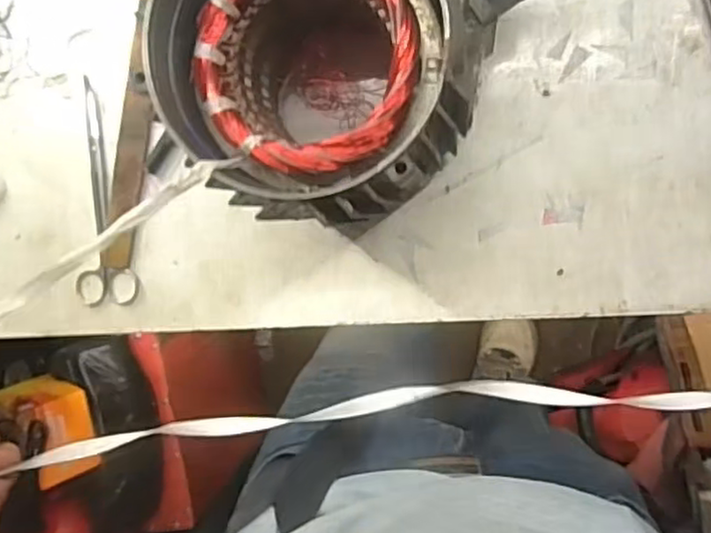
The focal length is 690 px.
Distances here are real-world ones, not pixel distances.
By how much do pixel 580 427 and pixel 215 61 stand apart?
0.891 metres

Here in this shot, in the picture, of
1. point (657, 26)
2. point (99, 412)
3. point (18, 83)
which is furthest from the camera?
point (99, 412)

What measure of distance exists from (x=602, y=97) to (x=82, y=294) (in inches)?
18.21

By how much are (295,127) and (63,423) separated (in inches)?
21.04

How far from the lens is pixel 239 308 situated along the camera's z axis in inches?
23.08

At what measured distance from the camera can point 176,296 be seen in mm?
595

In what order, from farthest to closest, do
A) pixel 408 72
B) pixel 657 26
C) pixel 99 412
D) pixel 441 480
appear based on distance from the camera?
pixel 99 412 > pixel 657 26 > pixel 441 480 > pixel 408 72

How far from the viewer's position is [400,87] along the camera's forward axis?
386 millimetres

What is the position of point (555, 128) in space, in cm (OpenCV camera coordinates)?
(15.7, -10.9, 53.9)

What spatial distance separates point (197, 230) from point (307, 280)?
0.339ft

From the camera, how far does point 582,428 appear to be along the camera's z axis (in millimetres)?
1087

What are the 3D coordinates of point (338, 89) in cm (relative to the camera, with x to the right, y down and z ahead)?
(-1.2, -12.4, 48.0)

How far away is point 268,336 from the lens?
1.407 meters

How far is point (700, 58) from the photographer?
20.43 inches

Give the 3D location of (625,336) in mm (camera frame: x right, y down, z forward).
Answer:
(501, 129, 1279)

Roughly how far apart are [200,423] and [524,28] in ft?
1.247

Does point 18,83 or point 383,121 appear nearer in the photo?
point 383,121

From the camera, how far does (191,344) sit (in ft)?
3.545

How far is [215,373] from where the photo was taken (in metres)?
1.198

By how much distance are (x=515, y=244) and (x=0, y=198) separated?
0.446 meters

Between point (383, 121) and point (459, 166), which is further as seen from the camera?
point (459, 166)

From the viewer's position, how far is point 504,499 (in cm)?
43.0

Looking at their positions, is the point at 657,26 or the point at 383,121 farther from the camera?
the point at 657,26
